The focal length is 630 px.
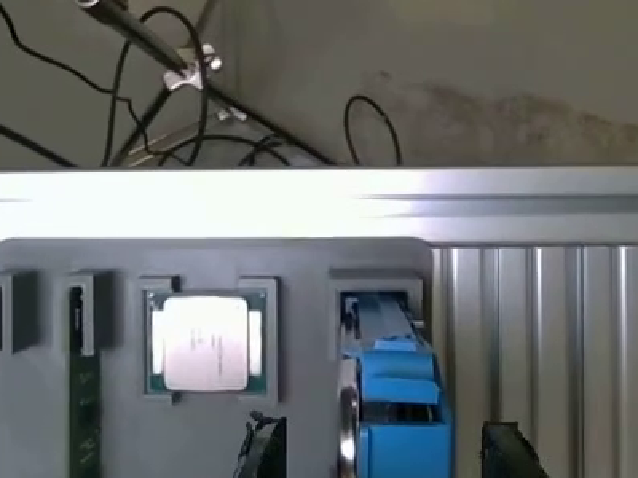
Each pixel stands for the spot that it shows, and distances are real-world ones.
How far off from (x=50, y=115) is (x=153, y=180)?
966 mm

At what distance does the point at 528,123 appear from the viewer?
3.645 ft

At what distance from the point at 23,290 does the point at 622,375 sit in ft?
0.92

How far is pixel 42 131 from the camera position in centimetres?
115.1

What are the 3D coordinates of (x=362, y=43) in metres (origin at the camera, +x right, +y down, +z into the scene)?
(0.080, -0.355, 1.120)

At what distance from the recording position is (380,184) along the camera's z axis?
297mm

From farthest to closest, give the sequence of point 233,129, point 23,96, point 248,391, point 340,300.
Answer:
point 23,96 → point 233,129 → point 248,391 → point 340,300

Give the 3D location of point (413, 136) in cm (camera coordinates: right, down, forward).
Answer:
(17.1, -18.6, 112.0)

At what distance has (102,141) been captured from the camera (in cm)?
114.3

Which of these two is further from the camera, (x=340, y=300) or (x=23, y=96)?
(x=23, y=96)

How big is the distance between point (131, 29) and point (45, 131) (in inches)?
26.78

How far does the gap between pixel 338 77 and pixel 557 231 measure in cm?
88.1

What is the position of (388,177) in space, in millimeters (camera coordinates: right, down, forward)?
(33, -29, 297)

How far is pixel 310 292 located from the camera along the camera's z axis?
29.4 cm

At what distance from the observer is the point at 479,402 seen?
30.0 cm

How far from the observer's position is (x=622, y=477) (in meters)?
0.30

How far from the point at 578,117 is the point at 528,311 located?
3.033 ft

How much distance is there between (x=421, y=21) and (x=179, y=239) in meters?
0.94

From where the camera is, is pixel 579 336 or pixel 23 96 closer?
pixel 579 336

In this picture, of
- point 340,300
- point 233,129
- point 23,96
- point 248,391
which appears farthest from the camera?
point 23,96

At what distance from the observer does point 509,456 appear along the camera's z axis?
11.8 centimetres

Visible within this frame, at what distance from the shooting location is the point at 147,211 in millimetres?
301

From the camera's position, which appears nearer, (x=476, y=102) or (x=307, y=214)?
(x=307, y=214)
